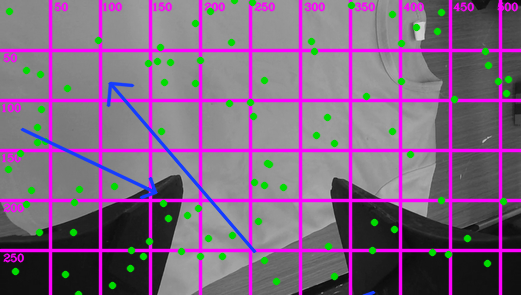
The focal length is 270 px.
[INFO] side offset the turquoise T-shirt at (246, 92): 0.014 m left
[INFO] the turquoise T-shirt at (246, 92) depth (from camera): 0.330 m
